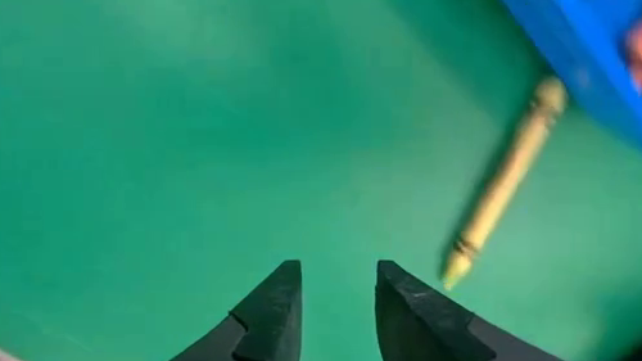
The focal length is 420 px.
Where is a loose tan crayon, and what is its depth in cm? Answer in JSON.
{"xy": [502, 177], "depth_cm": 16.5}
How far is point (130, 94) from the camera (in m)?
0.156
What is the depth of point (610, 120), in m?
0.134
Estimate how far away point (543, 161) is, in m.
0.169
